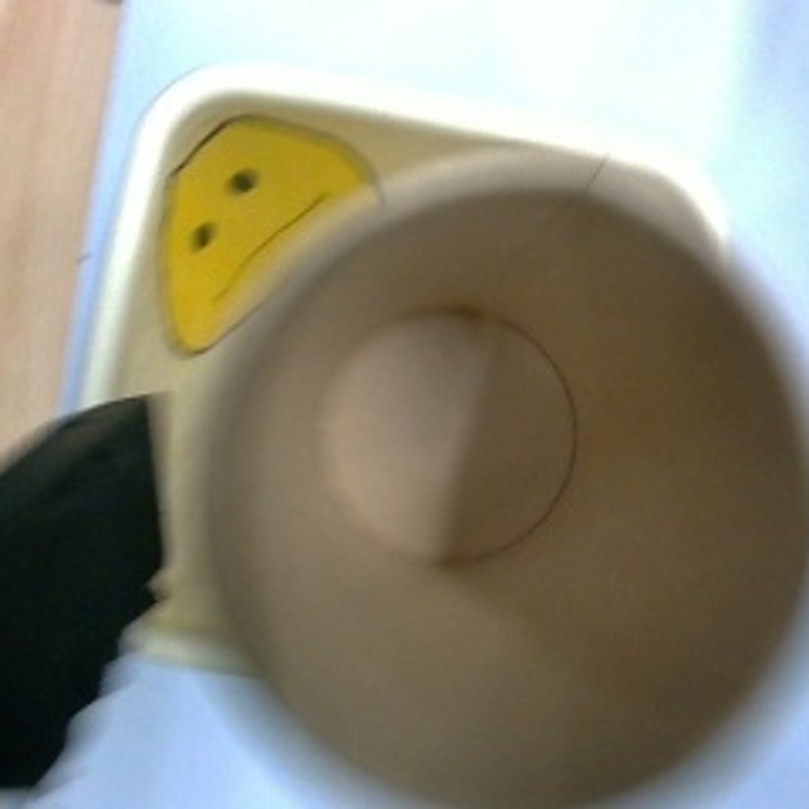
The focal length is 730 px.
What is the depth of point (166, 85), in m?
0.331
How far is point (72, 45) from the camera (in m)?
0.345
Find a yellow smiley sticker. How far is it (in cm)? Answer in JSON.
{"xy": [267, 173], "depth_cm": 21.8}
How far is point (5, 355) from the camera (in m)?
0.353
